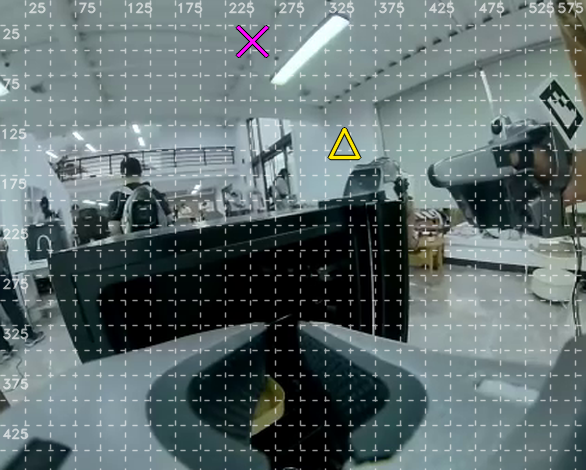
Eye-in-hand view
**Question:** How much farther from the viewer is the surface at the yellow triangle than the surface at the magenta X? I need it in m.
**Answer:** about 1.99 meters

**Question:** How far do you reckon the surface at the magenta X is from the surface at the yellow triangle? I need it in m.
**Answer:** about 2.49 meters

